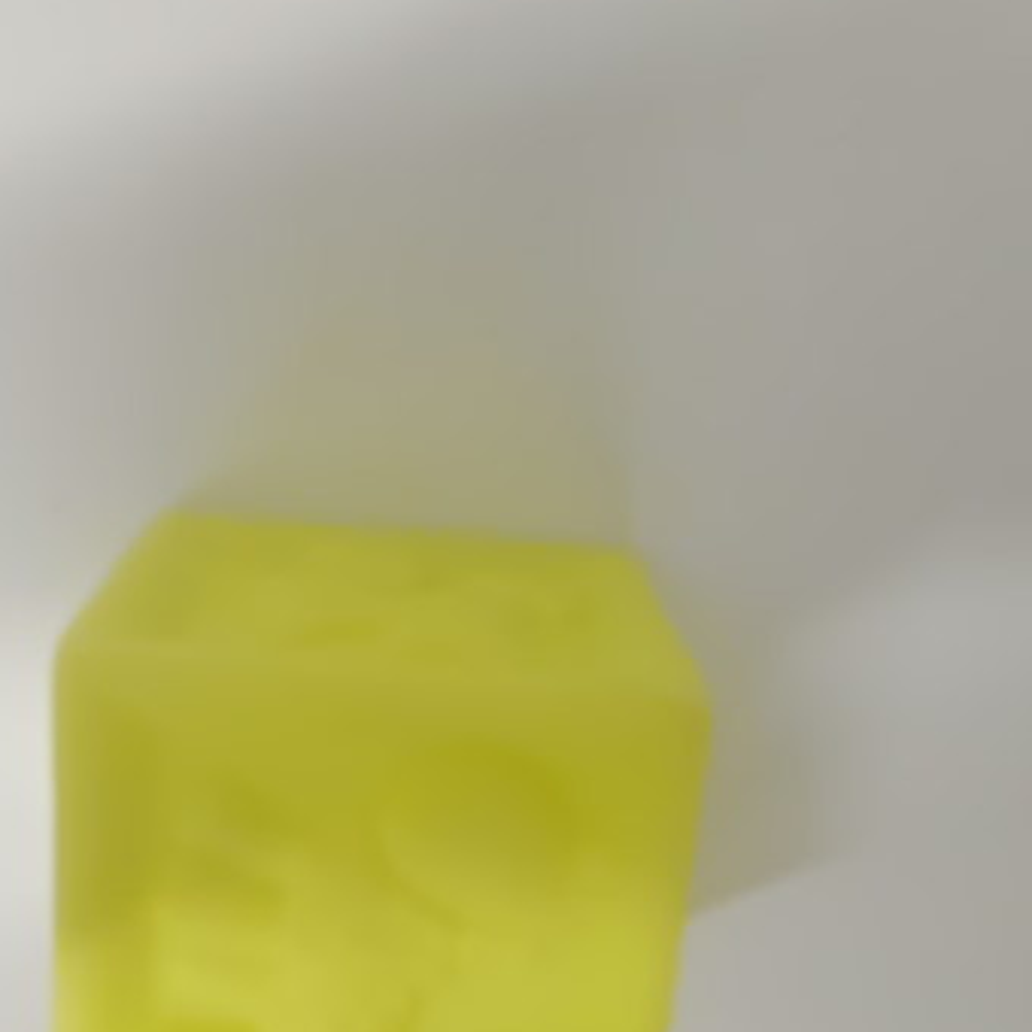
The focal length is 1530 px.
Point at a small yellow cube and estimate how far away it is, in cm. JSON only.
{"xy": [383, 772], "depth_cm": 13.5}
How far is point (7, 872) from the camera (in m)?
0.19
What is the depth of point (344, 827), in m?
0.14
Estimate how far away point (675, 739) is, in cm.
13.2
